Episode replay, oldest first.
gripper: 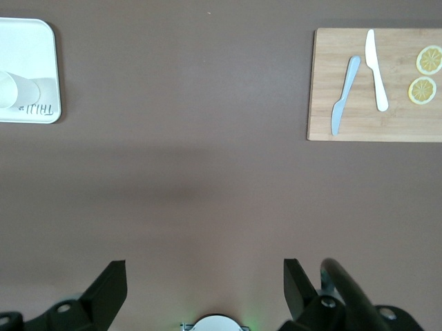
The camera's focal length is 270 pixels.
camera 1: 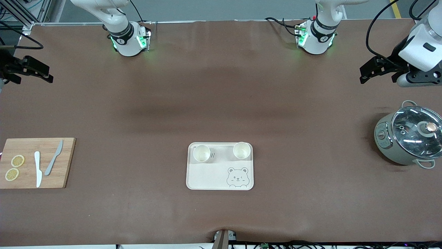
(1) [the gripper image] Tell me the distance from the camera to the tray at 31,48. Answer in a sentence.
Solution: The tray at 31,48 sits about 58.4 centimeters away.
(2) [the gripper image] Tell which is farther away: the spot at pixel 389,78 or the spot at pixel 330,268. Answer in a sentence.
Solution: The farther one is the spot at pixel 389,78.
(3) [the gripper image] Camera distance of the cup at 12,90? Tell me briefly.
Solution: Roughly 52.7 centimeters.
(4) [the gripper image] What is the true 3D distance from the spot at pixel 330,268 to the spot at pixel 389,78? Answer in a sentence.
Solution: It comes to 60.8 centimeters.
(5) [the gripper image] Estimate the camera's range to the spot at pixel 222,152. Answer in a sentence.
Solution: It's about 63.0 centimeters away.
